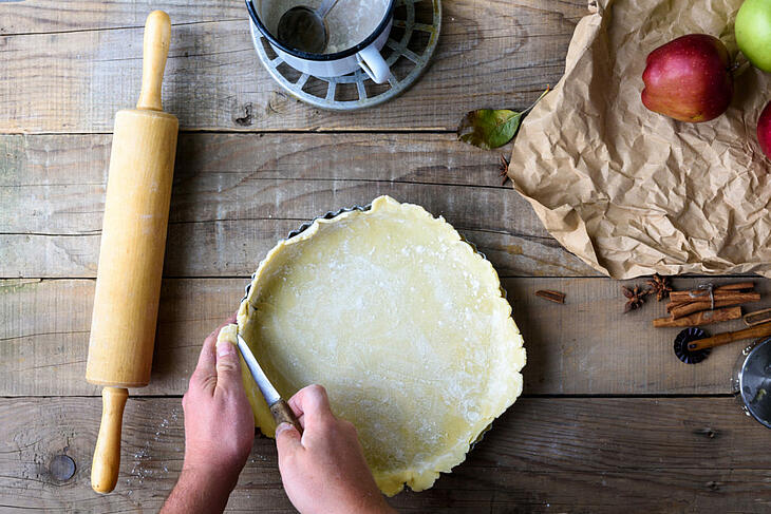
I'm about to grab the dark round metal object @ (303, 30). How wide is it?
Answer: 4.9 cm
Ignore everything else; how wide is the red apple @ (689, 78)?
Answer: 7.7 cm
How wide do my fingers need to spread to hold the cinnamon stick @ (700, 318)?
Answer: 1.2 cm
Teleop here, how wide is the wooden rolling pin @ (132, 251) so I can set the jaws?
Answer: 5.4 cm
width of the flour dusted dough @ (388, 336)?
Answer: 25.6 cm
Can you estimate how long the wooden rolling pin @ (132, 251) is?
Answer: 44.0 cm
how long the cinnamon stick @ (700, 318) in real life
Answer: 8.4 cm
